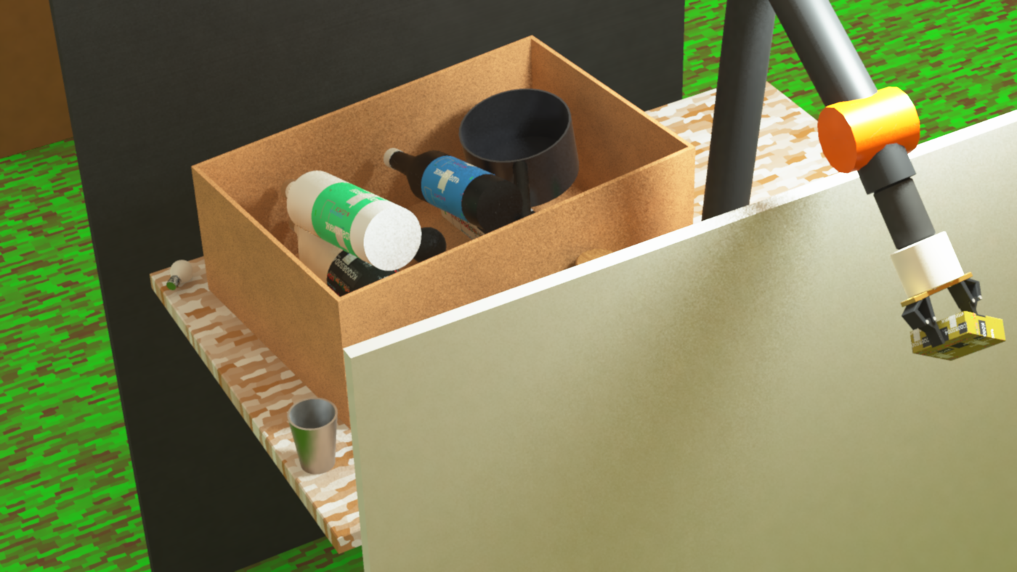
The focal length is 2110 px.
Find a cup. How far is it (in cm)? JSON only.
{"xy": [314, 433], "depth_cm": 276.1}
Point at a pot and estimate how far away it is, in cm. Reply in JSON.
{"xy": [523, 143], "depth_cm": 325.9}
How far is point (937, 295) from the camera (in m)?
2.857
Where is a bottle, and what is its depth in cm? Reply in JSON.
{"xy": [353, 219], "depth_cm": 285.2}
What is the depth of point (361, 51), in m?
3.475
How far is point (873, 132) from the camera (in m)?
2.459
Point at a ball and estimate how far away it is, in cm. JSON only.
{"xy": [430, 244], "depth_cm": 314.4}
